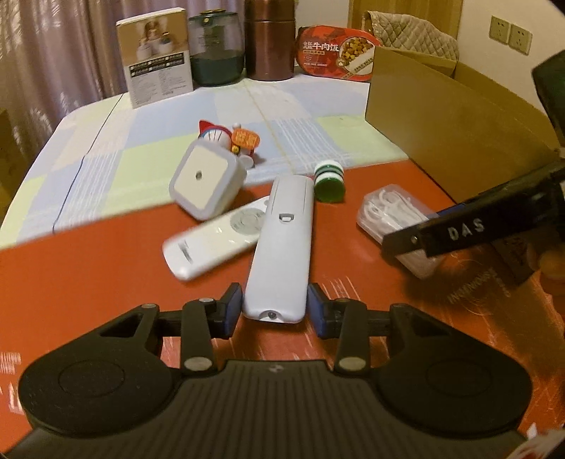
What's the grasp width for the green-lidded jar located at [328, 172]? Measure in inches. Something like 1.1 in.
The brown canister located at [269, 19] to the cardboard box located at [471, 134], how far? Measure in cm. 44.0 cm or so.
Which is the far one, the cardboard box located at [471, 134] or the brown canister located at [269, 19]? The brown canister is further.
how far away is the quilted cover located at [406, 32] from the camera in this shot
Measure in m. About 0.541 m.
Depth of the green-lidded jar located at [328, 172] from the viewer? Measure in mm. Estimated at 247 mm.
